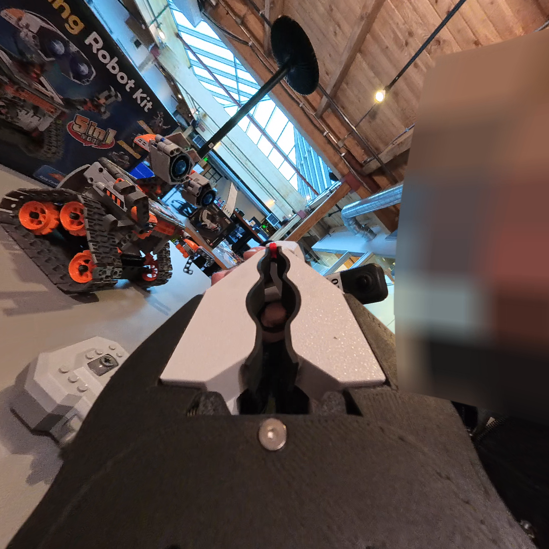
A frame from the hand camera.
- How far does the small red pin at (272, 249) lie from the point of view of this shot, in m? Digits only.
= 0.13
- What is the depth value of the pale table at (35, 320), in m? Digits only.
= 0.19
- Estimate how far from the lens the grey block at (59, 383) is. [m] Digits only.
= 0.14
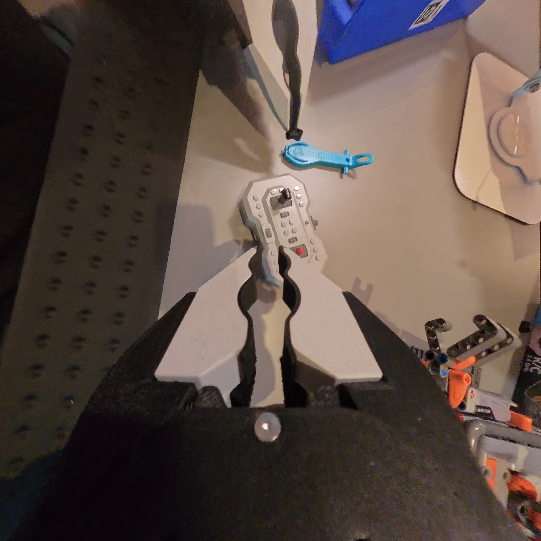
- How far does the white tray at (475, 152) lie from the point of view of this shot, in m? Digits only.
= 0.31
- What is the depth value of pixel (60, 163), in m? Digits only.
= 0.18
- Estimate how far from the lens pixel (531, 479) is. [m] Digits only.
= 0.16
